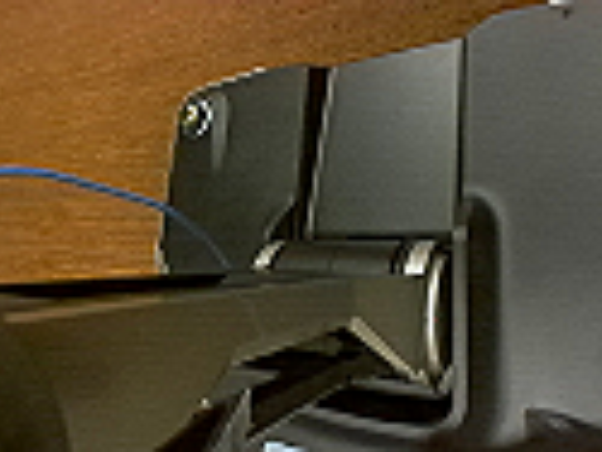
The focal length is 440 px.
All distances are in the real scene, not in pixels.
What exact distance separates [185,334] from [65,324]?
0.05 meters

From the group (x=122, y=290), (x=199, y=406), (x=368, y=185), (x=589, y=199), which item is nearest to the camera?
(x=199, y=406)

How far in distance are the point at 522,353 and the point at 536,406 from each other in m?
0.04

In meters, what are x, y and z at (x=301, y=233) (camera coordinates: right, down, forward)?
(0.001, 0.008, 0.519)

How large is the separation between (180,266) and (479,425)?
16.18 inches

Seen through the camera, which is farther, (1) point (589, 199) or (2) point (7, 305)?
(1) point (589, 199)

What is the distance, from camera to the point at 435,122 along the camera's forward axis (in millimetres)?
480

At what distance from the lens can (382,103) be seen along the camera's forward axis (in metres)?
0.52

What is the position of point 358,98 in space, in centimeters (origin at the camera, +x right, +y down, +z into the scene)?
(7.3, -16.0, 54.3)

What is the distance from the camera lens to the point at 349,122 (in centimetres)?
54.1

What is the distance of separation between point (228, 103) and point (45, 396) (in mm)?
543

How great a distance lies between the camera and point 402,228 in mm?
469

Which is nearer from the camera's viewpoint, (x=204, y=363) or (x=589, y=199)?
(x=204, y=363)

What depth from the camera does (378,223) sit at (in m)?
0.49

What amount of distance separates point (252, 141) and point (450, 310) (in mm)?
332

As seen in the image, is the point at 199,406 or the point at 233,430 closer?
the point at 233,430

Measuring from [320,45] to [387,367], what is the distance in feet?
2.05

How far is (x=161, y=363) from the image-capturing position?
6.05 inches

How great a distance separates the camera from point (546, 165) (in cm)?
38.7

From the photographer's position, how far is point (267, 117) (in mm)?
564

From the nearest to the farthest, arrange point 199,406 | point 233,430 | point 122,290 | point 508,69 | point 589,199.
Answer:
point 233,430 → point 199,406 → point 122,290 → point 589,199 → point 508,69

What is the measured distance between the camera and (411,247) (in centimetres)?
35.9

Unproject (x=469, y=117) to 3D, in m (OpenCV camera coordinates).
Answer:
(0.168, -0.108, 0.426)
